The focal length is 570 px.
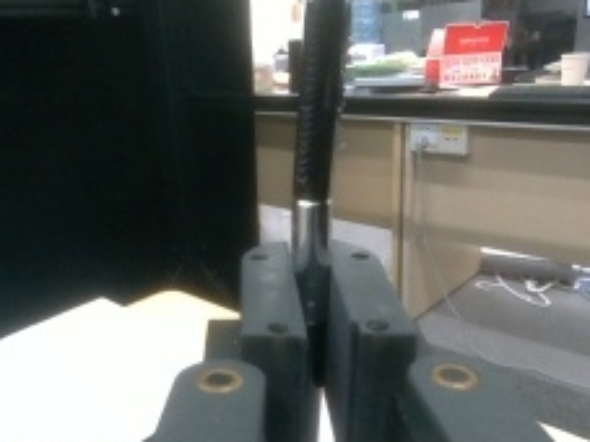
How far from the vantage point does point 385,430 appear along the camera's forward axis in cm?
7.9

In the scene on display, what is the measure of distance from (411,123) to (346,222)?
41.9cm

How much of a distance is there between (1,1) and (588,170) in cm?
138.4

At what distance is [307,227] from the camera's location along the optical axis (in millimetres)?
100

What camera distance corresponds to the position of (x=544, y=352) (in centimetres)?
168.4

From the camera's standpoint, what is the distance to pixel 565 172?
143.9 cm

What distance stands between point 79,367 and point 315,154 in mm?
466

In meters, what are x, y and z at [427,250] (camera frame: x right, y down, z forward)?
(0.422, 0.099, 1.853)

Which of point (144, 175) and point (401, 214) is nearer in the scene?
point (144, 175)

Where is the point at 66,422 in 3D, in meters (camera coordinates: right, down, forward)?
(-0.177, 0.156, 0.417)

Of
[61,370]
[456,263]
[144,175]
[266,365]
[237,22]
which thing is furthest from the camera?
[456,263]

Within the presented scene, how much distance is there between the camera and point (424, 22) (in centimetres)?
422.8

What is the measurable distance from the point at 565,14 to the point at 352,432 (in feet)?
15.892

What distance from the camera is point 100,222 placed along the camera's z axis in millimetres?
1448

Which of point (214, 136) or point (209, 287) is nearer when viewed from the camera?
point (214, 136)

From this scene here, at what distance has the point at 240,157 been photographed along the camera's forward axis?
1.418 metres

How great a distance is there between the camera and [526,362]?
164.1 cm

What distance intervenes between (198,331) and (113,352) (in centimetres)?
10.2

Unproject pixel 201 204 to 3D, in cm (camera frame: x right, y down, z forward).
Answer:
(-25.7, -4.5, 153.2)

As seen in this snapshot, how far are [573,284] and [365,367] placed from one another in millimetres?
2241

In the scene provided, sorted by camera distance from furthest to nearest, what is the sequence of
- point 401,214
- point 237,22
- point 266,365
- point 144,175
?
point 401,214, point 144,175, point 237,22, point 266,365

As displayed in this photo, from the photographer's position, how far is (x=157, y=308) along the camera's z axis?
0.652 meters

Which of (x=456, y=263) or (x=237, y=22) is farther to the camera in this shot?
(x=456, y=263)
